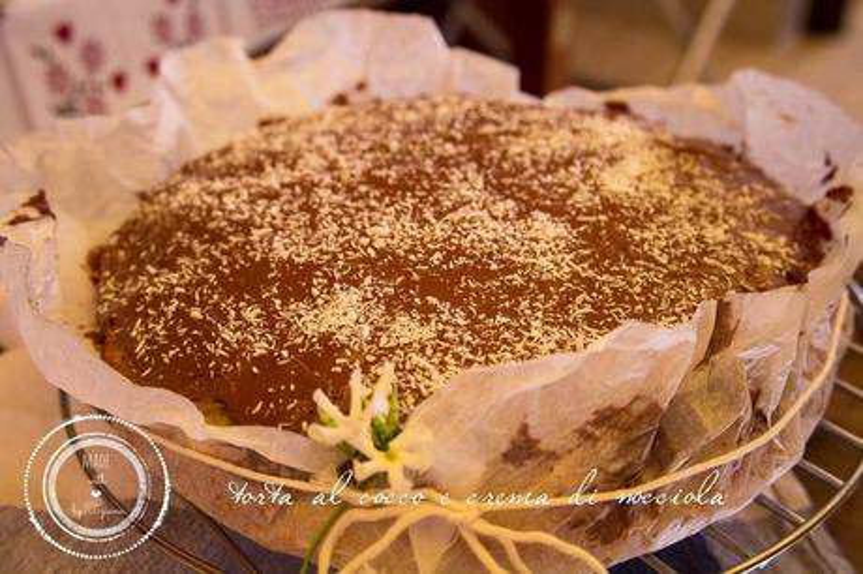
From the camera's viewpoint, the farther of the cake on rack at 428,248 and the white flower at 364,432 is the cake on rack.
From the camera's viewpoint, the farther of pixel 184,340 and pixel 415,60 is pixel 415,60.
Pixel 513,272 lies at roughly 45.6 cm from the camera.
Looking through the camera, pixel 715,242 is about 48.0 cm away.
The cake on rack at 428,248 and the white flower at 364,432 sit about 10.5 cm from each other.
